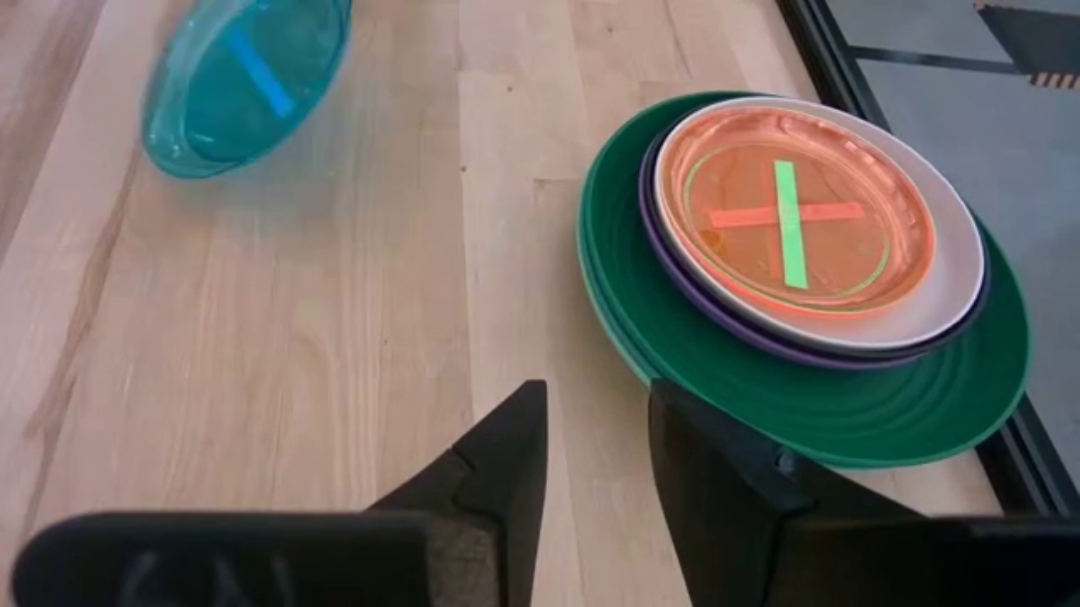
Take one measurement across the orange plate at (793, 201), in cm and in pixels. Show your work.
Actual size ≈ 15.7 cm
Edge pixels: (660, 193), (931, 227)
Size in pixels = sqrt((931 - 660)^2 + (227 - 193)^2) = 273 px
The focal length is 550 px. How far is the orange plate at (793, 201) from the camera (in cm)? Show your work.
Distance from the camera = focal length * actual size / size in pixels = 550 * 15.7 / 273 = 31.6 cm
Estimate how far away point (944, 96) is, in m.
2.07
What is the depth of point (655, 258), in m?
0.30
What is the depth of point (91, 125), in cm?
32.9
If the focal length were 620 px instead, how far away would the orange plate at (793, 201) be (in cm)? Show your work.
Distance from the camera = focal length * actual size / size in pixels = 620 * 15.7 / 273 = 35.7 cm
